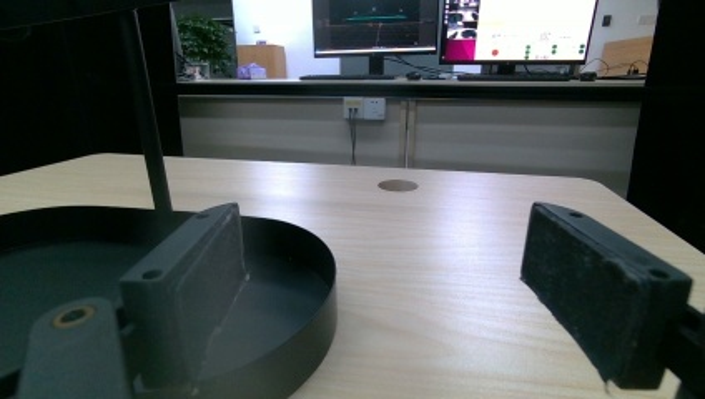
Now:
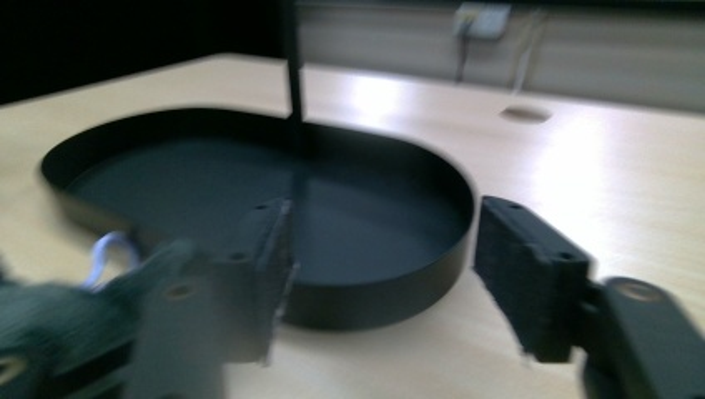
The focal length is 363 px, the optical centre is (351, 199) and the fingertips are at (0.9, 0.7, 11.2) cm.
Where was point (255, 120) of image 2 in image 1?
[125, 214]
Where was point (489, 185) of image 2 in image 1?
[365, 253]
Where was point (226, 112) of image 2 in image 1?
[93, 208]
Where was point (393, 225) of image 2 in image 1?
[263, 306]
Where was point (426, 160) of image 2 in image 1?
[291, 235]
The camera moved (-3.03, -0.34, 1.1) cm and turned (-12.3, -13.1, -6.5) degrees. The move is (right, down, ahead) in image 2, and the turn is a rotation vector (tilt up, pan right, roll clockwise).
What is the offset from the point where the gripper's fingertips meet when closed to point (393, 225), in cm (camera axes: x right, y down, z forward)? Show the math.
In image 1: (263, 306)
Lens distortion: small
Corrected for the turn = (263, 306) rotated by (12.3, 13.1, 6.5) degrees = (343, 218)
Parallax in x = 343 - 393 = -50 px
Pixels from centre = 343 - 351 = -8 px
Depth = (focal length * move right - pixels from centre * move ahead) / parallax = (363 * (-3.03) - (-8) * 1.1) / (-50) = (-1099.89 - (-8.8)) / (-50) = -1091.09 / (-50) = 21.8 cm
Right of the camera = (x - centre x) * depth / focal length = (393 - 351) * 21.8 / 363 = 2.5 cm
Down from the camera = (y - centre y) * depth / focal length = (225 - 199) * 21.8 / 363 = 1.6 cm
Offset = (right, down, depth) - fingertips = (2.5, 1.6, 21.8) - (0.9, 0.7, 11.2) = (1.6, 0.9, 10.6) cm
Between the fingers? no
